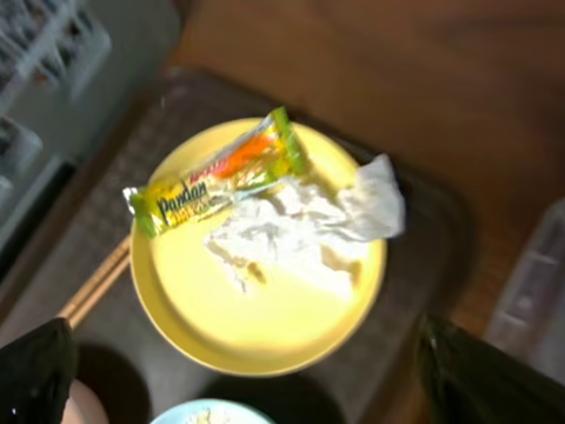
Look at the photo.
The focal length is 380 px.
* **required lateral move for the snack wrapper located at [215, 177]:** Left.
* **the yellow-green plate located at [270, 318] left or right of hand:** Right.
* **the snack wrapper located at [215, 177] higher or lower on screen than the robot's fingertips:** Higher.
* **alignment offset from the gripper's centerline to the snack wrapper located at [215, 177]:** Left: 18 millimetres and down: 27 millimetres.
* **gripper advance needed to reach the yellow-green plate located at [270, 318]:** 147 millimetres.
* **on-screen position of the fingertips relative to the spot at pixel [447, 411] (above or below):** Above.
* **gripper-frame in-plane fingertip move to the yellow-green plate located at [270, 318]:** Right: 22 millimetres and down: 115 millimetres.
